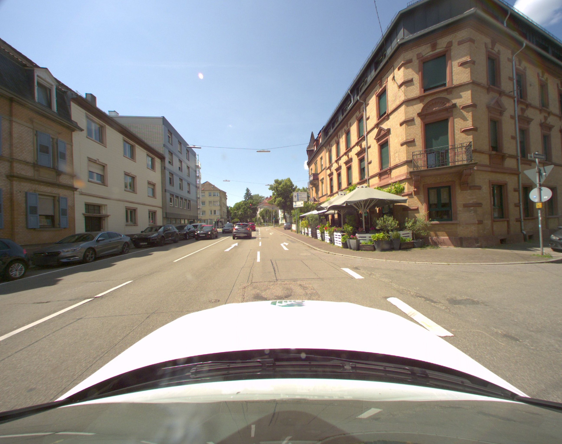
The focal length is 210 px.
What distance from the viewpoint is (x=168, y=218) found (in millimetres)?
27378

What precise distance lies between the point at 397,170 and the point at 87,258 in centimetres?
1665

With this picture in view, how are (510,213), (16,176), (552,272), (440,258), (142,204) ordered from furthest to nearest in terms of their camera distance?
(142,204), (510,213), (16,176), (440,258), (552,272)

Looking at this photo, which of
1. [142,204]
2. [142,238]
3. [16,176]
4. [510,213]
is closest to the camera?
[16,176]

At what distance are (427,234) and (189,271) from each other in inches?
462

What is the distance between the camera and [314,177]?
3048cm

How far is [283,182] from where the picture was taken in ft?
176

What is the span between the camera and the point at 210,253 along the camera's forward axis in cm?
1110

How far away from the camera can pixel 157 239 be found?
52.3ft

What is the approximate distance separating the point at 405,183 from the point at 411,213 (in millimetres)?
1730

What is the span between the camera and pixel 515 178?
11.8 meters

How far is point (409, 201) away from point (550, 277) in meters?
6.93

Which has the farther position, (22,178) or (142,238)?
(142,238)

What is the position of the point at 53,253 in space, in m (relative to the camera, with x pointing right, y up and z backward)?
(-9.63, -1.37, -8.76)

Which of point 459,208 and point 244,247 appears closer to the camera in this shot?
point 459,208

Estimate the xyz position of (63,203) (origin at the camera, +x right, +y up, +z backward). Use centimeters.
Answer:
(-1321, 103, -1255)

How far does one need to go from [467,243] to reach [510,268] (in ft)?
14.5

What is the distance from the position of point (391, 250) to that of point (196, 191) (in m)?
36.6

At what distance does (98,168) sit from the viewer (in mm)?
15702

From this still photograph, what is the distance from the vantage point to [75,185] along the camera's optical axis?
13497 millimetres

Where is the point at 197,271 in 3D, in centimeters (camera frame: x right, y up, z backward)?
(-278, -159, -670)

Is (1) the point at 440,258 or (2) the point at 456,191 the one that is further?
(2) the point at 456,191

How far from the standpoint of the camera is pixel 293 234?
25871 millimetres
